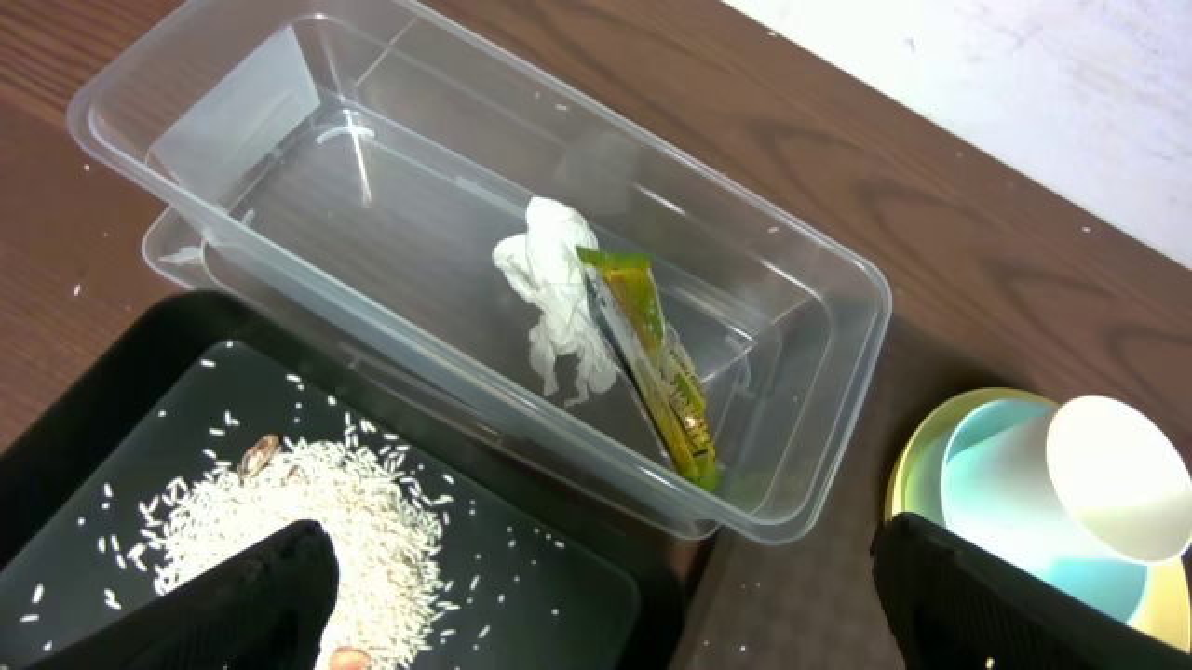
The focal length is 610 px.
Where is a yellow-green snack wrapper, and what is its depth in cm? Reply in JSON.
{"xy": [623, 291], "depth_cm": 30.7}
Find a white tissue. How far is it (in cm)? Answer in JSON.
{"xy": [535, 259], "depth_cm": 31.2}
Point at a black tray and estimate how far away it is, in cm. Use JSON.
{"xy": [101, 440], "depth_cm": 27.1}
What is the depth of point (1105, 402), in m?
0.281
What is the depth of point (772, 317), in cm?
33.6
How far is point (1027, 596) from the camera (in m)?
0.066
